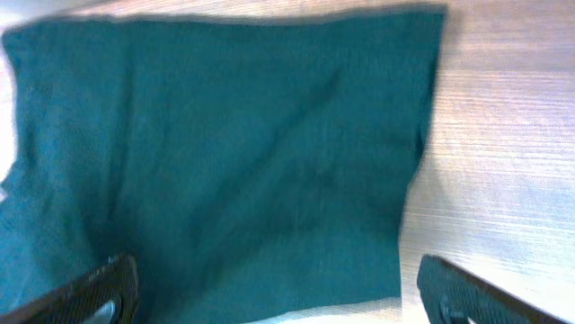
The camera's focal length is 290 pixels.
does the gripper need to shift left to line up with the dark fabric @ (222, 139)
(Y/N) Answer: Y
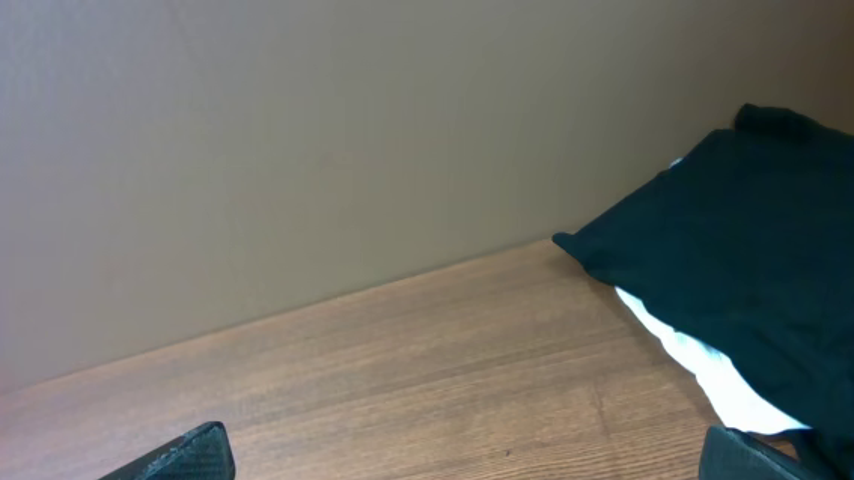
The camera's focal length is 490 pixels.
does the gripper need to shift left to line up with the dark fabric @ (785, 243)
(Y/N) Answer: N
